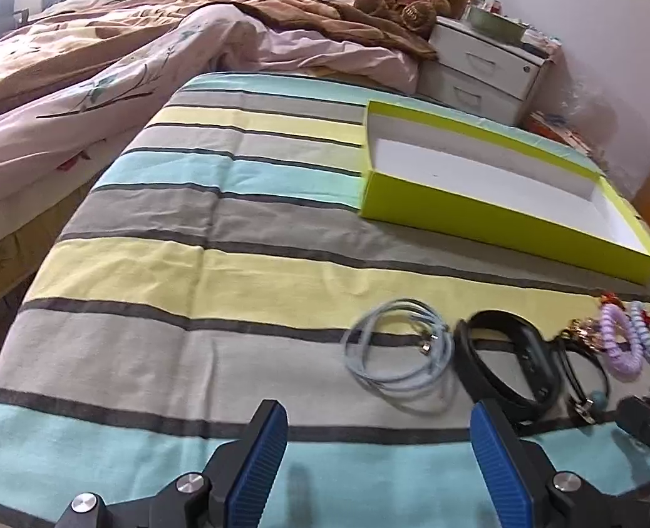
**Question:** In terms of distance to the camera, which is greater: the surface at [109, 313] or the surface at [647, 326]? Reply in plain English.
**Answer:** Depth comparison of the surface at [109, 313] and the surface at [647, 326]: the farther is the surface at [647, 326].

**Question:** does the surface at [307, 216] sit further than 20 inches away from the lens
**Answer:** no

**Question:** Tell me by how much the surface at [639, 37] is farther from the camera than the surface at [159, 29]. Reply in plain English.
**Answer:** The camera's distance to the surface at [639, 37] is greater than its distance to the surface at [159, 29] by 8.6 inches.

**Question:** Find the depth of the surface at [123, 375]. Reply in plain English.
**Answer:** The scene depth at the surface at [123, 375] is 5.6 inches.

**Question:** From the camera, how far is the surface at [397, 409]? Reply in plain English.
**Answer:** Along the camera's viewing axis, the surface at [397, 409] is 6.1 inches out.

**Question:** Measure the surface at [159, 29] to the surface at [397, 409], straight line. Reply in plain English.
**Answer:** Taking depth into account, the surface at [159, 29] and the surface at [397, 409] are 39.3 inches apart.

